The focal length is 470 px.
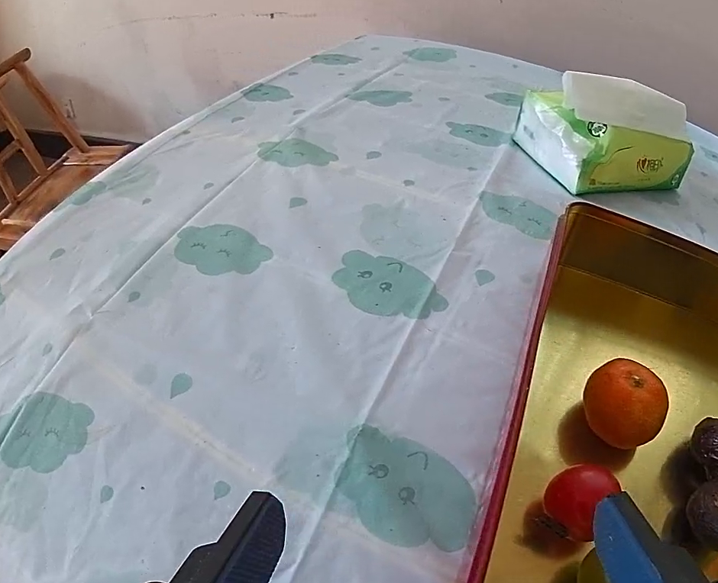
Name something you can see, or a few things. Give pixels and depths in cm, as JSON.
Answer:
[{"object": "gold tin", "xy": [671, 304], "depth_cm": 24.7}]

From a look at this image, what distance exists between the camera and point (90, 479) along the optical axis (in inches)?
6.98

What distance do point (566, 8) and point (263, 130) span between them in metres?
0.629

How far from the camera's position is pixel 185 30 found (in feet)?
3.629

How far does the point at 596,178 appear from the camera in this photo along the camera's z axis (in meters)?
0.322

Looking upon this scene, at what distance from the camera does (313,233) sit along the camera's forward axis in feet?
0.956

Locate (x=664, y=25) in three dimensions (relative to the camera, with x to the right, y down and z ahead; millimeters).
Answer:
(484, -493, 593)

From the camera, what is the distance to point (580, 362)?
21.9 centimetres

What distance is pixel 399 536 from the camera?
161 millimetres

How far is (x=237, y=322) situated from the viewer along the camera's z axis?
24.0 cm

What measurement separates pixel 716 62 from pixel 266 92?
72.5 cm

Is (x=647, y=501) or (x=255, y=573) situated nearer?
(x=255, y=573)

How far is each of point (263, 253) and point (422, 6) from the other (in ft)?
2.556

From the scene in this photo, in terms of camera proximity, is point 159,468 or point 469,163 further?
point 469,163

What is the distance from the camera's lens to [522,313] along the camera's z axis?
243 millimetres

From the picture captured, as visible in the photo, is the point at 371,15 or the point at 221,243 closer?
the point at 221,243

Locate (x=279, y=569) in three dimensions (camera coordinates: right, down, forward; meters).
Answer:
(-0.034, 0.101, 0.152)

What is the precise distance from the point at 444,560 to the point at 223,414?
0.114 meters
